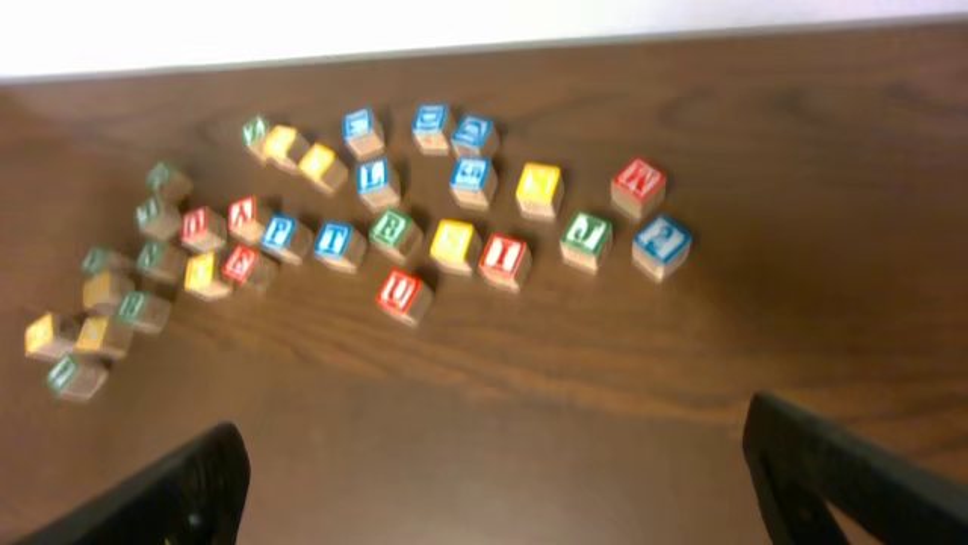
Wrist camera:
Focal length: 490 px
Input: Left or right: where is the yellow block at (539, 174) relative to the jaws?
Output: right
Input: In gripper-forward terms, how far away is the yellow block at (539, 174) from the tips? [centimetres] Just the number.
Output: 32.2
